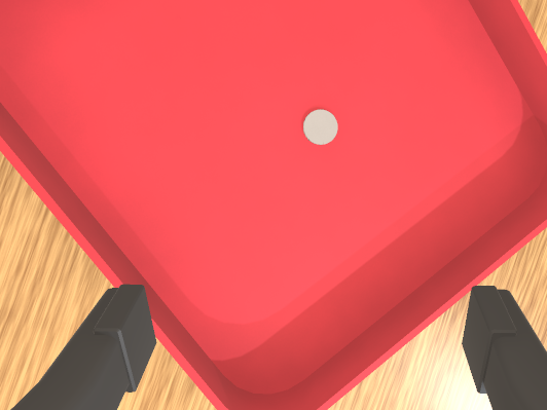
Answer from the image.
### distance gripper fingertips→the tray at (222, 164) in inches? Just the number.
6.6

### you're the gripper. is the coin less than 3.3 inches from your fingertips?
Nope.

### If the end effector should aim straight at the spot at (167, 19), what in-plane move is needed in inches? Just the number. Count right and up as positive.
[-3.3, 1.8]

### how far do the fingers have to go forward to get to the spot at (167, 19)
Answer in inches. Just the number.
7.1

